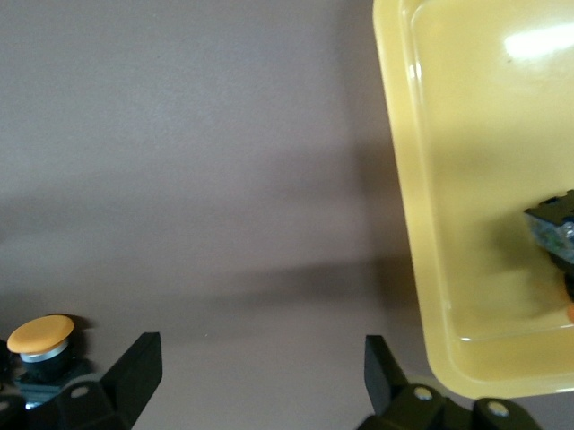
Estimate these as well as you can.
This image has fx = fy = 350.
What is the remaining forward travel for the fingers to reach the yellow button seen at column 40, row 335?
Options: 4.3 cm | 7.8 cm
7.8 cm
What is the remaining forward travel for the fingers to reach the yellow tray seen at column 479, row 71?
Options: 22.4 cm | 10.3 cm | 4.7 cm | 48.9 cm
4.7 cm
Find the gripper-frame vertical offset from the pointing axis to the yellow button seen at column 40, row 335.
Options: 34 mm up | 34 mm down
34 mm down
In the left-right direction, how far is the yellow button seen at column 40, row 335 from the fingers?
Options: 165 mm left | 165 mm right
165 mm left
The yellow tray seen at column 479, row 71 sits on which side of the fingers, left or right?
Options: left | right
right
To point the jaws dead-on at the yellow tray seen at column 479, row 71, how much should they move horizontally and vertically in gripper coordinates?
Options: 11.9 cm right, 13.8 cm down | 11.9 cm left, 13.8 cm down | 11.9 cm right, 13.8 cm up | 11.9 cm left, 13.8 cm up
11.9 cm right, 13.8 cm up
